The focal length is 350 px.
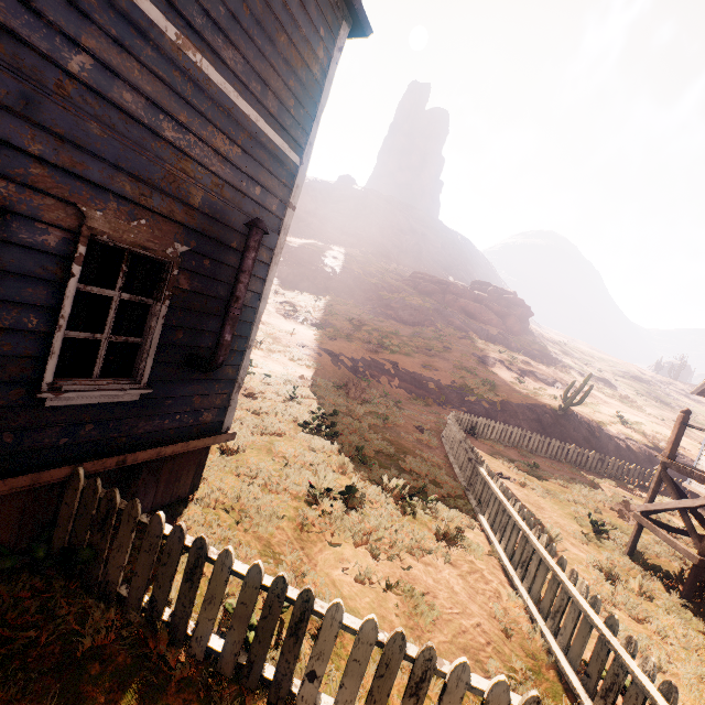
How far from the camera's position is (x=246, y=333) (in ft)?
16.5

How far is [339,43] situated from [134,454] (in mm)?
5893

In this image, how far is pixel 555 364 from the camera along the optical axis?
39781mm

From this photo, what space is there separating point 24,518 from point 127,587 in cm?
116

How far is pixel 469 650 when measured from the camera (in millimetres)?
4102

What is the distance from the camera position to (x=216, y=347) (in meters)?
4.04

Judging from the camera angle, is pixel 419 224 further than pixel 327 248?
Yes

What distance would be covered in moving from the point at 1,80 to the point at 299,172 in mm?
3138

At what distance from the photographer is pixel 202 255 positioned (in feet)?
13.1

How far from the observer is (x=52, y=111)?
8.28ft

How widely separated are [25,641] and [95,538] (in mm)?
764

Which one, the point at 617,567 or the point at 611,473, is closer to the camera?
the point at 617,567

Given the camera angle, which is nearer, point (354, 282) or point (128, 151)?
point (128, 151)

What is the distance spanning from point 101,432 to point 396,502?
5379 millimetres

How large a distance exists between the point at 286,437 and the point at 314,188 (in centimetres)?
6475

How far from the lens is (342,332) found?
1074 inches

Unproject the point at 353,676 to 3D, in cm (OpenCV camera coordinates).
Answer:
(0, 253, 275)

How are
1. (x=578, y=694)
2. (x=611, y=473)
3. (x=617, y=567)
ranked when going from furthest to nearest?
(x=611, y=473)
(x=617, y=567)
(x=578, y=694)

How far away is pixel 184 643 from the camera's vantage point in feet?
10.3

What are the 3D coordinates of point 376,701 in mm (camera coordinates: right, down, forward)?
(183, 2687, 2717)

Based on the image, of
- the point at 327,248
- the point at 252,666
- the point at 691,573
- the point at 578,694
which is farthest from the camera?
the point at 327,248

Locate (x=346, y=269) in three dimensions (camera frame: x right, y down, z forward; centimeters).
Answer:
(-78, -1069, 4531)

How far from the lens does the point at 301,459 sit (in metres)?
7.60
